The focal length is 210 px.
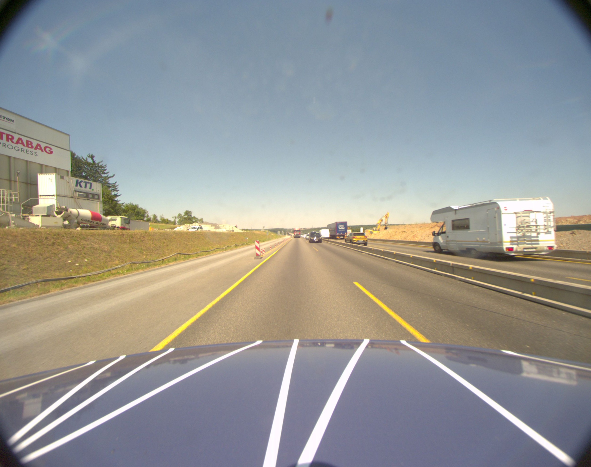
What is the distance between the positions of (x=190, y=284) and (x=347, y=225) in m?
41.0

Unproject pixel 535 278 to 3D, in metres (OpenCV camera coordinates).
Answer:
(7.66, 1.37, 6.65)

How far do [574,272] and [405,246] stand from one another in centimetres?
1444

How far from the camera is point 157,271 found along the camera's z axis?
1084 centimetres

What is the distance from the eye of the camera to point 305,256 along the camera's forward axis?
584 inches

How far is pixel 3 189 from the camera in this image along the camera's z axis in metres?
25.4

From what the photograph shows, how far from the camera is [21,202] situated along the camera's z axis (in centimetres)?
2420

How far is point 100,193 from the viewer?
33115 millimetres

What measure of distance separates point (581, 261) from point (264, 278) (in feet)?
43.3

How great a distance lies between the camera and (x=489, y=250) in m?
9.78

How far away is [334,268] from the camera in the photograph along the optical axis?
945cm

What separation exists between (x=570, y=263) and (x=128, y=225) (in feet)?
152

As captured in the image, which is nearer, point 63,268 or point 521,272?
point 521,272

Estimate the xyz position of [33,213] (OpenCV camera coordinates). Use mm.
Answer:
(-35665, -3023, 28083)

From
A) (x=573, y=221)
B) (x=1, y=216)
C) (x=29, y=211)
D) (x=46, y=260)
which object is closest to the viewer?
(x=573, y=221)

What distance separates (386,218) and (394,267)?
5894cm

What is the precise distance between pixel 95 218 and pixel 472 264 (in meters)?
40.5

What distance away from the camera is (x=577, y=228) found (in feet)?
26.9

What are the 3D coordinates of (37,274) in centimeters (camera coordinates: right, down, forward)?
(-1133, 170, 909)

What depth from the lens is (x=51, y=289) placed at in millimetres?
7758

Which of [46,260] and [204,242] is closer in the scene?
[46,260]

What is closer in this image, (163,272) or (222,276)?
(222,276)

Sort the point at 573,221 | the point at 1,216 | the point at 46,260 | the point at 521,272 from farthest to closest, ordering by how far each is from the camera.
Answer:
the point at 1,216 → the point at 46,260 → the point at 573,221 → the point at 521,272
